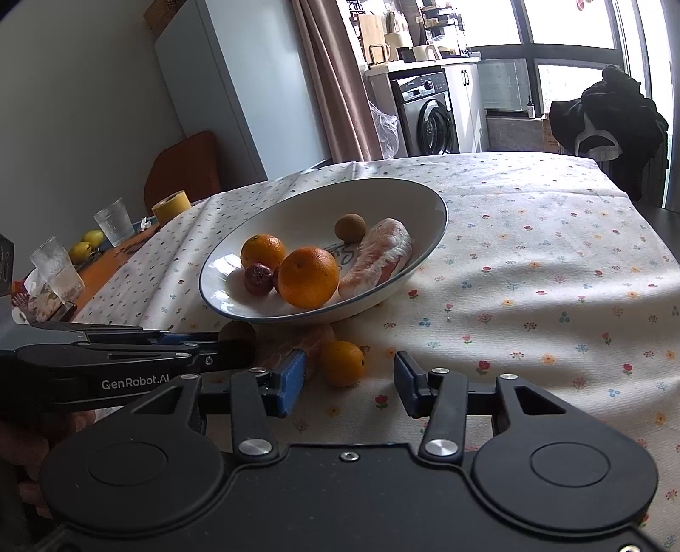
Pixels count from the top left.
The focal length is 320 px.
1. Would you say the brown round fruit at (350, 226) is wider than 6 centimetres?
nope
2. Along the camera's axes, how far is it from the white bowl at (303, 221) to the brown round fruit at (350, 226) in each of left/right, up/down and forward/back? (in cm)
4.9 centimetres right, 1.5 centimetres down, 4.9 centimetres back
